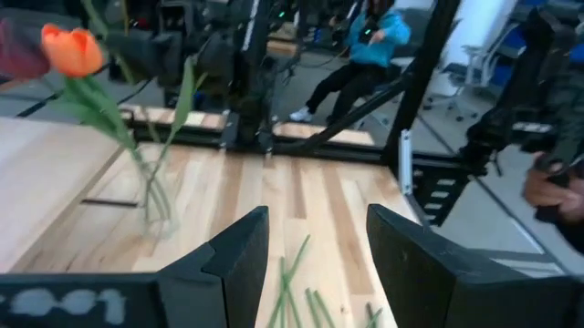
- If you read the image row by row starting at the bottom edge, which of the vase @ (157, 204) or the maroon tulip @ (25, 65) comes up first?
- The vase.
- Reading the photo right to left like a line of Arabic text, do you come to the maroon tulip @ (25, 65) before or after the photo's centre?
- After.
